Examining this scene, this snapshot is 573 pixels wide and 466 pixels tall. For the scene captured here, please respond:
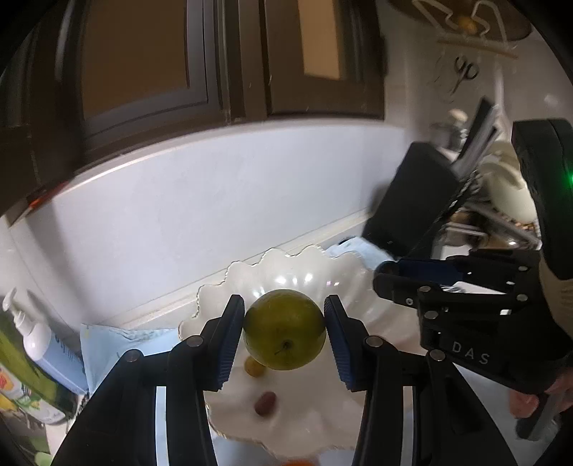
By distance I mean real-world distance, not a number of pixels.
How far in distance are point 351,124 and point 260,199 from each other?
0.229 metres

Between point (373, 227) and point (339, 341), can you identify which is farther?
point (373, 227)

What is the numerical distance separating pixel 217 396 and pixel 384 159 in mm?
528

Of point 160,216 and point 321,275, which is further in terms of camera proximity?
point 321,275

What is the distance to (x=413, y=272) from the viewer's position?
0.497ft

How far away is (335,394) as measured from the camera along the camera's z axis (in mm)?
201

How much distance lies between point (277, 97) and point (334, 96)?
14.0 cm

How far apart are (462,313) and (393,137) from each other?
0.481 m

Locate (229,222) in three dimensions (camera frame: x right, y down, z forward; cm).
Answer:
(-7.4, -2.8, 29.3)

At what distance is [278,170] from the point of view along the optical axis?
0.984ft

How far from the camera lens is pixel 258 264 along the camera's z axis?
32.5 centimetres

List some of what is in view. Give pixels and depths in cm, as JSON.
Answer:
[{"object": "reddish-brown fruit", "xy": [265, 403], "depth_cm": 18.7}, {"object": "white scalloped bowl", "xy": [347, 272], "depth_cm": 31.3}, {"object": "green apple", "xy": [285, 332], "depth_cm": 10.4}]

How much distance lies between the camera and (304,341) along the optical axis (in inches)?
4.15

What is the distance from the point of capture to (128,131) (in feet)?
0.846

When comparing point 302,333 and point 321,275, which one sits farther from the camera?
point 321,275

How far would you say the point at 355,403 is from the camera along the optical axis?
0.180m

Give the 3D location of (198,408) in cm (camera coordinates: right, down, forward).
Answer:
(-2.4, 4.6, 4.5)

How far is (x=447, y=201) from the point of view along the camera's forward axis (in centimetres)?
26.7
